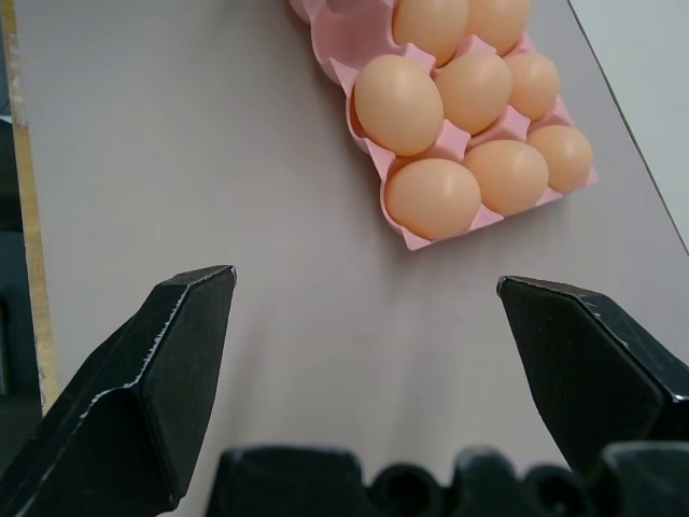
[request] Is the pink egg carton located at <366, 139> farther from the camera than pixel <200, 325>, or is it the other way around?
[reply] The pink egg carton located at <366, 139>
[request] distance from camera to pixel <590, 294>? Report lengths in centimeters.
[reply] 7.4 centimeters
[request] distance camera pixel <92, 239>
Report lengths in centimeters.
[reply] 18.1 centimeters
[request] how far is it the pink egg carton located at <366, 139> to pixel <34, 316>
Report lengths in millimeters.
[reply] 158 millimeters
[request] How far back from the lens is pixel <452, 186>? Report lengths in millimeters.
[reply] 192 millimeters
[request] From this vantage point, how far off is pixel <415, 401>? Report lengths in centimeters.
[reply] 18.9 centimeters
